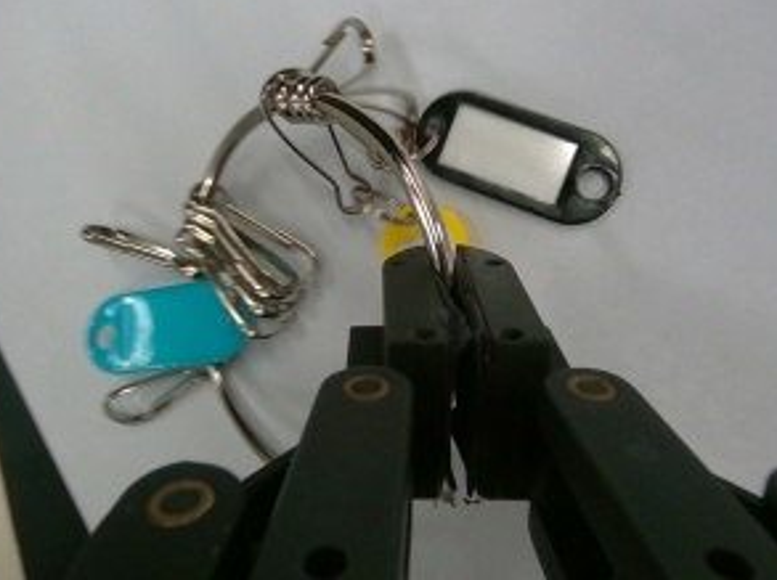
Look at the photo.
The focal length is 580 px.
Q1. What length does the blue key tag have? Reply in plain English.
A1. The length of the blue key tag is about 0.037 m.

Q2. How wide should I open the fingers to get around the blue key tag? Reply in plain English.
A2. To grasp the blue key tag, the gripper must open about 0.020 m.

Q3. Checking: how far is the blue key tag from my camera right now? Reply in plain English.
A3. In camera coordinates, the blue key tag has a depth of 0.146 m.

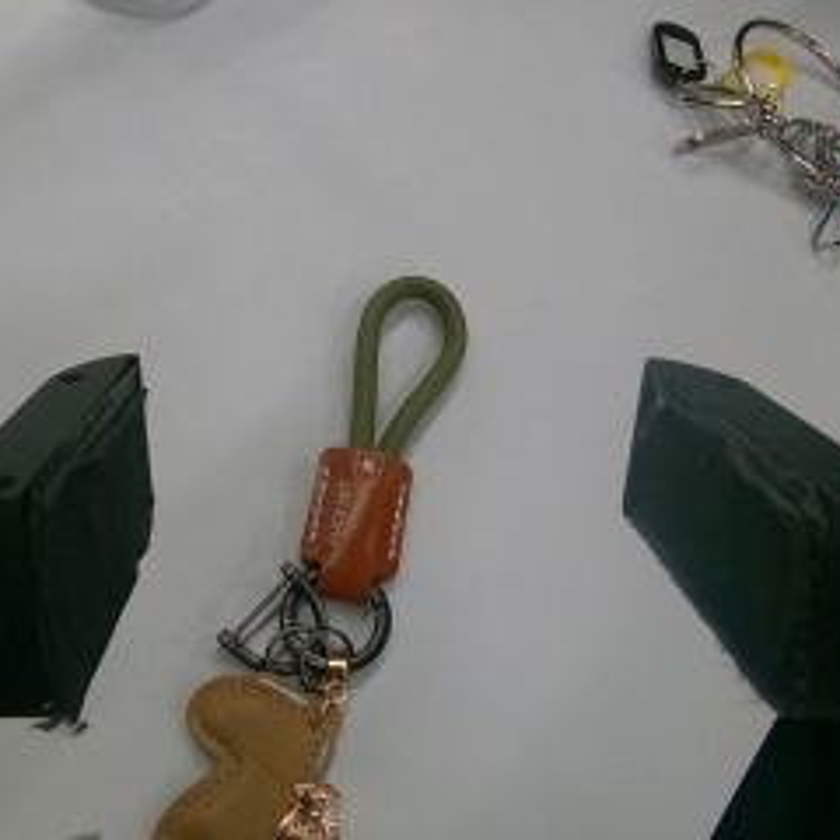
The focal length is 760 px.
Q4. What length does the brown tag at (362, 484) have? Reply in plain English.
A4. The length of the brown tag at (362, 484) is about 0.039 m.

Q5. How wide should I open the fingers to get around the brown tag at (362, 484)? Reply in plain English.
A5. To grasp the brown tag at (362, 484), the gripper must open about 0.023 m.

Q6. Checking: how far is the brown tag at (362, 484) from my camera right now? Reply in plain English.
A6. In camera coordinates, the brown tag at (362, 484) has a depth of 0.198 m.

